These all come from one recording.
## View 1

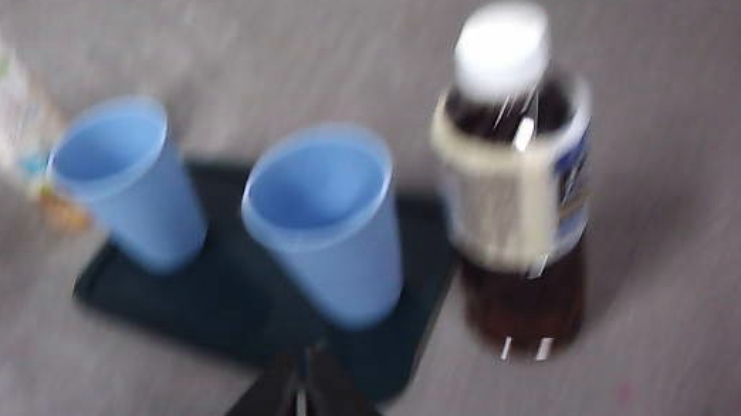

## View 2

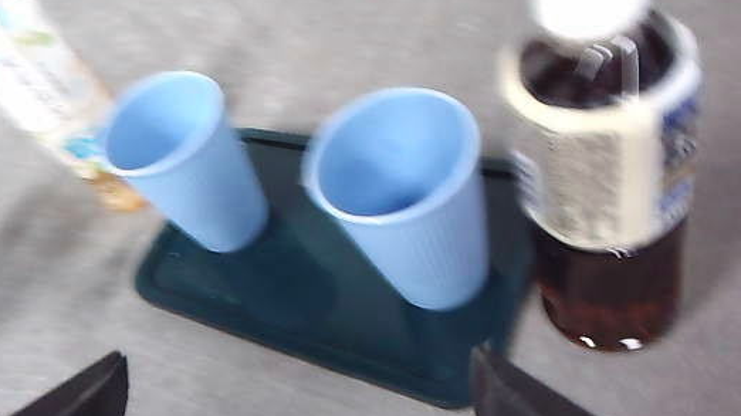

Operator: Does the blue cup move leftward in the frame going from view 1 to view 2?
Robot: No.
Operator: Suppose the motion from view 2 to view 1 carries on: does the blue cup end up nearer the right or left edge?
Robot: Left.
